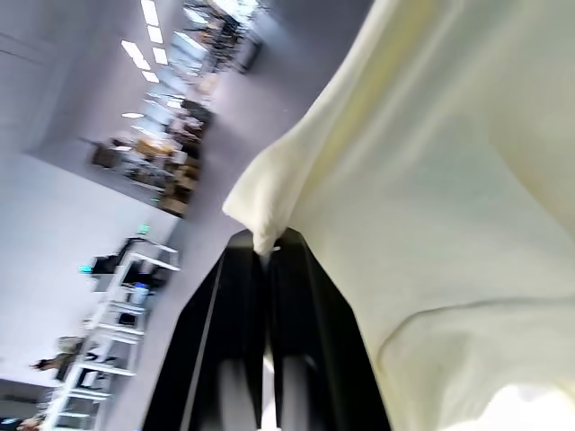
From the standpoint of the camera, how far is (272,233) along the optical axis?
0.256 ft

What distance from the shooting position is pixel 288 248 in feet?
0.248
